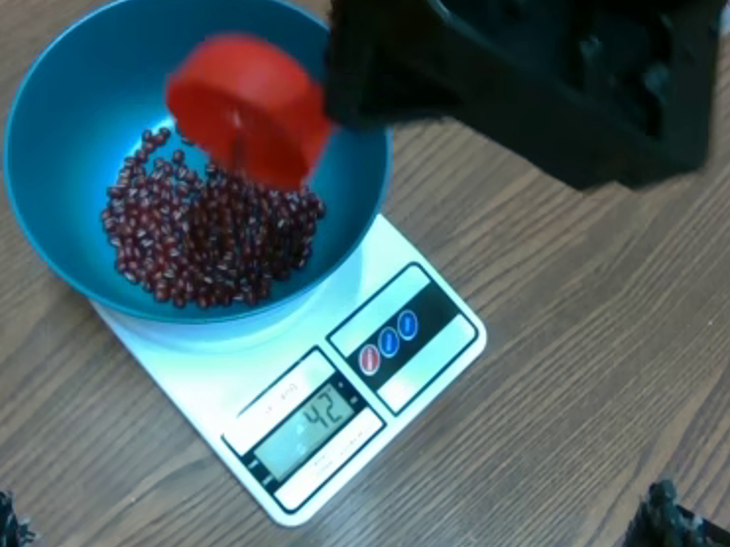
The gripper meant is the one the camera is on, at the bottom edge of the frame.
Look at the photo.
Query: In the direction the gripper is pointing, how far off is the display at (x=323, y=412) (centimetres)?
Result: 19.9 centimetres
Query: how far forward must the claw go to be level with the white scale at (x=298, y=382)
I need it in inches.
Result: 8.1 inches
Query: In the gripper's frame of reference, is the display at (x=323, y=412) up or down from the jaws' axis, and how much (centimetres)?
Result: down: 12.3 centimetres
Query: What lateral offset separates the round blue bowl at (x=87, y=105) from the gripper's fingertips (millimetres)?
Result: left: 122 millimetres
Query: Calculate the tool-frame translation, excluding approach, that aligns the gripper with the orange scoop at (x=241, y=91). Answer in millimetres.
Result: left: 32 millimetres, up: 40 millimetres
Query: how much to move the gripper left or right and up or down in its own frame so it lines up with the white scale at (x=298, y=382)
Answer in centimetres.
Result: left: 1.9 centimetres, down: 11.0 centimetres
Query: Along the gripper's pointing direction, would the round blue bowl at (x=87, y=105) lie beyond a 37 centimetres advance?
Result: no
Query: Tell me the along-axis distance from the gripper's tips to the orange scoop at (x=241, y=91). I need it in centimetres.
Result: 16.1 centimetres
